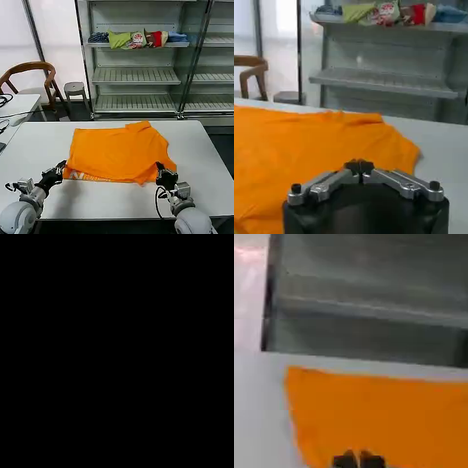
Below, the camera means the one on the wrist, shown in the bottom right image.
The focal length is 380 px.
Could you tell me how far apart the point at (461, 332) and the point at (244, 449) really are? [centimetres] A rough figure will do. 157
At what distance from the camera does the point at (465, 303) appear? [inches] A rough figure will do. 66
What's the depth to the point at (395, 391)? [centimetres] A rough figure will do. 51
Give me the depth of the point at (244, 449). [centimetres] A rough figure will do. 33
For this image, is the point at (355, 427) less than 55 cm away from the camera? yes
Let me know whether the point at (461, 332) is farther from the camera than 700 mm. yes
